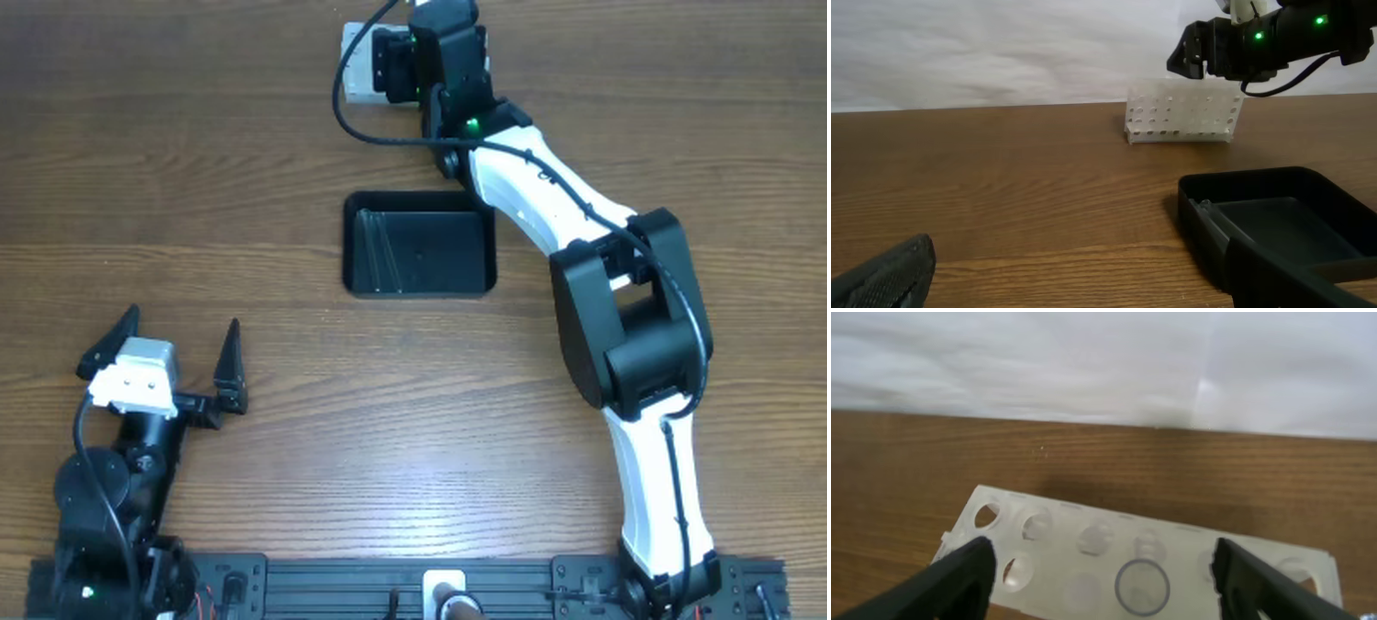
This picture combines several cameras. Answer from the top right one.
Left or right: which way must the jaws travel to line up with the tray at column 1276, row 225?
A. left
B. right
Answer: B.
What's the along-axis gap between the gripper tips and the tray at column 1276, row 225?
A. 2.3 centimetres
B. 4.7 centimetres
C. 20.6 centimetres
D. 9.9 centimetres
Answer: C.
